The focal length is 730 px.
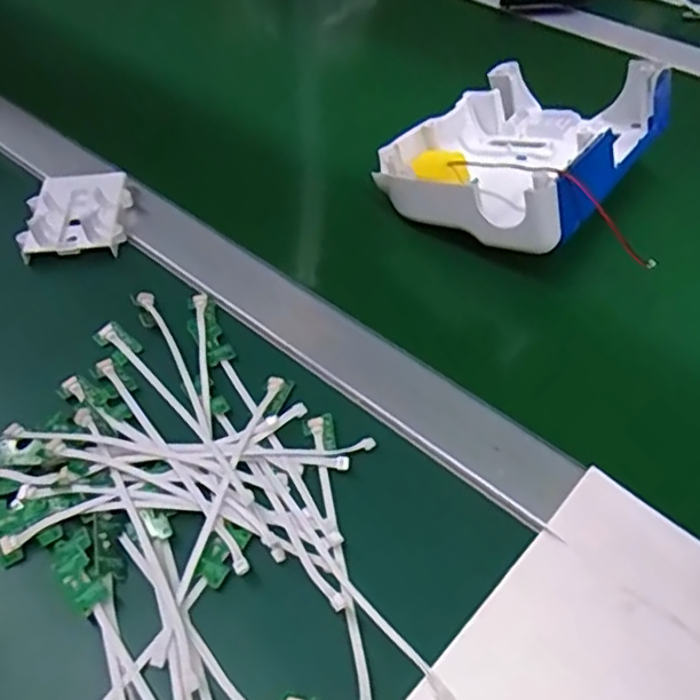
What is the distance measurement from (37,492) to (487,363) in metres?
0.320

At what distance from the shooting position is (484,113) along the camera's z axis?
54.0cm

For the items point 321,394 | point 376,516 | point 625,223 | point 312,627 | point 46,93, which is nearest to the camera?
point 312,627

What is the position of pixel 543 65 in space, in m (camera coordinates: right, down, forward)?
(0.189, -0.278, 0.710)

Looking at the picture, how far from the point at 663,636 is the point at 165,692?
0.219m

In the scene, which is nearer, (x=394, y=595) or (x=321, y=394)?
(x=394, y=595)

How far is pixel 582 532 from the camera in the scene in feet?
1.139

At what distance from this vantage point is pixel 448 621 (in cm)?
32.7

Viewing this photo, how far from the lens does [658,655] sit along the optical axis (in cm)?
31.5

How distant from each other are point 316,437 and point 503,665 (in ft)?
0.470

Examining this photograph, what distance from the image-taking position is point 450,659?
316mm

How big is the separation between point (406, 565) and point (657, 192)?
0.323 meters

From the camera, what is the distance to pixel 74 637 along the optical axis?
1.058ft

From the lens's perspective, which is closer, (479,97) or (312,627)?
(312,627)

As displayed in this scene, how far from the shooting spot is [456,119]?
1.754 feet

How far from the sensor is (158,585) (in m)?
0.340

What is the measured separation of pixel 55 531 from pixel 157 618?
69mm

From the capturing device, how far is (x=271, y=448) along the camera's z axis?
377 millimetres

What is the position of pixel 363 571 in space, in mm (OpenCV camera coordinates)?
(6, 104, 341)

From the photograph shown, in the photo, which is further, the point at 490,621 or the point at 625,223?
the point at 625,223

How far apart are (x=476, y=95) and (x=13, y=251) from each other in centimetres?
34.1

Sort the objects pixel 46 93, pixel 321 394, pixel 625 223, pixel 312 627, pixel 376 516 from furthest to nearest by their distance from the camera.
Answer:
pixel 46 93 > pixel 625 223 > pixel 321 394 > pixel 376 516 > pixel 312 627

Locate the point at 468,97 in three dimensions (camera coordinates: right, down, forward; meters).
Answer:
(0.087, -0.185, 0.532)
